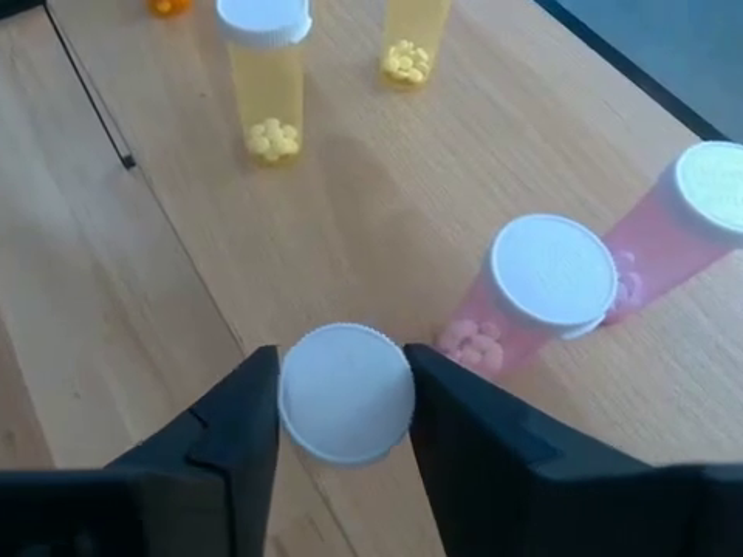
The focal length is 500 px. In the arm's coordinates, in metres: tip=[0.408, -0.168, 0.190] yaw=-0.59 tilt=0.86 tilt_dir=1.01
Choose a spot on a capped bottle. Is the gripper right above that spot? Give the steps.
Capped bottle: pixel (349, 392)
Where the gripper would land: (349, 364)
Error right in the image ≈ -0.001 m
Error up in the image ≈ -0.010 m
Image right, in the arm's axes = (cos(yaw), sin(yaw)) = (cos(-0.59), sin(-0.59)) = (0.831, -0.556)
Image up, in the arm's axes = (-sin(yaw), cos(yaw)) = (0.556, 0.831)
Move = error right * image right + error up * image up = -0.001 * (0.831, -0.556) + (-0.010) * (0.556, 0.831) = (-0.006, -0.008) m
Goal = tip + move = (0.408, -0.168) + (-0.006, -0.008) = (0.402, -0.176) m
Distance to move = sqrt((-0.006)^2 + (-0.008)^2) = 0.010 m
Lined up (within 0.02 m)? 0.010 < 0.02, so yes
